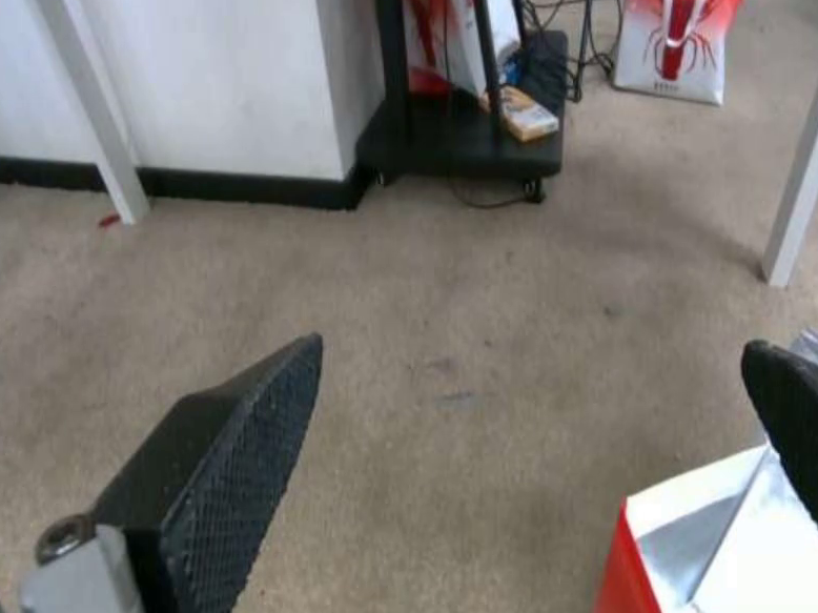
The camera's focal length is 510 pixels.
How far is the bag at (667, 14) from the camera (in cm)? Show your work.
Real size: about 25.3 cm
Opposite edges: (626, 8), (729, 25)
Apparent size = sqrt((729 - 626)^2 + (25 - 8)^2) = 104 px
Distance = focal length * real size / apparent size = 510 * 25.3 / 104 = 124.1 cm
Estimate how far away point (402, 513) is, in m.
0.605
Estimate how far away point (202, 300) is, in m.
0.864
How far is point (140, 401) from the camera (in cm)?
72.2
